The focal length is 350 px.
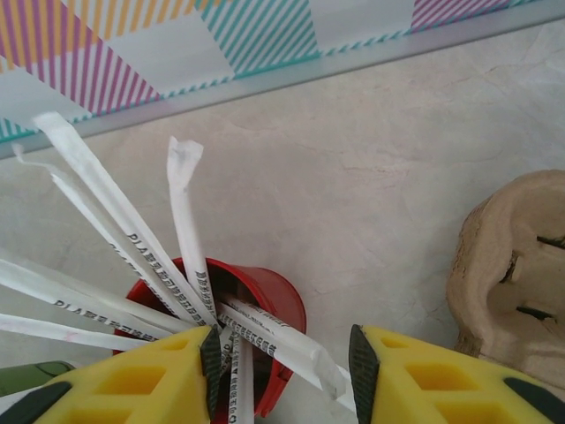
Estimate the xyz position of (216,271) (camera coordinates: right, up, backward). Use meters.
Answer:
(-0.038, -0.036, -0.216)

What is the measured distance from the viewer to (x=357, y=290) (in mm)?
282

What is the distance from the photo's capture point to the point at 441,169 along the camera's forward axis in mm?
285

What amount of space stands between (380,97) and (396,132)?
0.122 ft

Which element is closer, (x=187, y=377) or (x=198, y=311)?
(x=187, y=377)

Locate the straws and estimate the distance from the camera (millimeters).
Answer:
[190, 256], 184 millimeters

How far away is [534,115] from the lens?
276 millimetres

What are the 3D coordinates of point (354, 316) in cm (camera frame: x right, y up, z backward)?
(6.1, -8.3, -27.9)

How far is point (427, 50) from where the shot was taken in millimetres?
317

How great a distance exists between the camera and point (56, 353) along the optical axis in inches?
13.18

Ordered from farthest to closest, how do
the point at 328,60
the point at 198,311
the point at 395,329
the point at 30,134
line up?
the point at 30,134, the point at 328,60, the point at 395,329, the point at 198,311

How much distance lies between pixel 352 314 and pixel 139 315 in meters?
0.163

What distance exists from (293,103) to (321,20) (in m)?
0.074

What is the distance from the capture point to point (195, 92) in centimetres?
37.2

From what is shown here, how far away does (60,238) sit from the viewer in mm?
359

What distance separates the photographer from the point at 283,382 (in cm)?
19.3

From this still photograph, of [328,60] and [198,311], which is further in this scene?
[328,60]

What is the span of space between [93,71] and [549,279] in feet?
1.321
